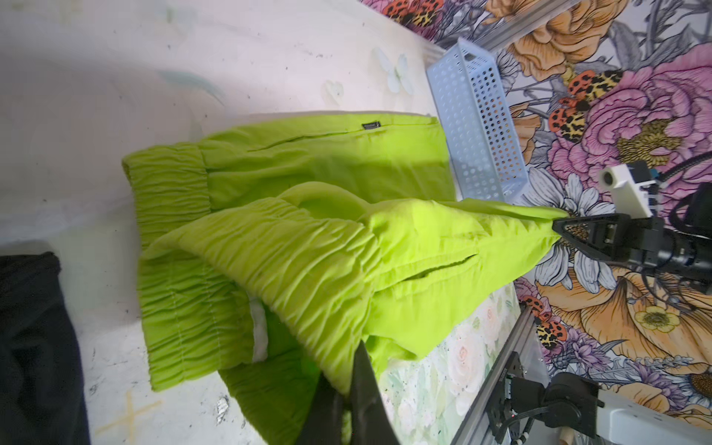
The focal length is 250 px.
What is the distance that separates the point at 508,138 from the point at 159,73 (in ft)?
2.50

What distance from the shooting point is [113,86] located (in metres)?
0.20

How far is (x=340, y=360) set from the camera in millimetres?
73

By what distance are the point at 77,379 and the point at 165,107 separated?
7.47 inches

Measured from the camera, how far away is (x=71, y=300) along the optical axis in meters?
0.16

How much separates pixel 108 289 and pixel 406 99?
0.50m

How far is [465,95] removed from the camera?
0.51 metres

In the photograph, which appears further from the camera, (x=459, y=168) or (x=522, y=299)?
(x=522, y=299)

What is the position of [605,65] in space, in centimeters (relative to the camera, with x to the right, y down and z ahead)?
(59.4, -31.9, 57.2)

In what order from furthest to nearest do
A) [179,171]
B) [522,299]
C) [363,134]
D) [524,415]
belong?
[522,299], [524,415], [363,134], [179,171]

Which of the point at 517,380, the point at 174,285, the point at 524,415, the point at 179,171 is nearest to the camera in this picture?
the point at 174,285

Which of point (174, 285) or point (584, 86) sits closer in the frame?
point (174, 285)

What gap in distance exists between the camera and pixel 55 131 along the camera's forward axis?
6.68 inches

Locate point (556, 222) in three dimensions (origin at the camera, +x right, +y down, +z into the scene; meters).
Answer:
(0.334, 0.011, 0.397)

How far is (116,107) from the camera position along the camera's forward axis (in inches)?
7.61

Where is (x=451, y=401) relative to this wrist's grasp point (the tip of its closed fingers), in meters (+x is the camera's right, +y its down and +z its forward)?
(0.173, 0.236, 0.316)

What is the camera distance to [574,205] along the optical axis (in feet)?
2.14

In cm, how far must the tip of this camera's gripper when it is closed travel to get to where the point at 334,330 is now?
2.6

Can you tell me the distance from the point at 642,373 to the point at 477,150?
675mm

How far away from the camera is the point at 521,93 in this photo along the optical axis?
68.9cm

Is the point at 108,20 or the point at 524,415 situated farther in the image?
the point at 524,415

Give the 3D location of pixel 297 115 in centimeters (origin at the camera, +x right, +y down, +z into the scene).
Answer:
(-6.1, -11.4, 30.7)

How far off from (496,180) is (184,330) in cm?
56.0

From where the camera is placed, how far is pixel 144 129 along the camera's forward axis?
0.665 feet

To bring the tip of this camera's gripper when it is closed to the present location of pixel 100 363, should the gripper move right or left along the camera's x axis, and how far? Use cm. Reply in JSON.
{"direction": "left", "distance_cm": 16.1}

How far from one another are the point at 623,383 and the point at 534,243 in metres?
0.63

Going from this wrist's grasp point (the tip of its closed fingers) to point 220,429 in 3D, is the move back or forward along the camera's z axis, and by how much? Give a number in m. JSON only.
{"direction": "forward", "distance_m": 0.106}
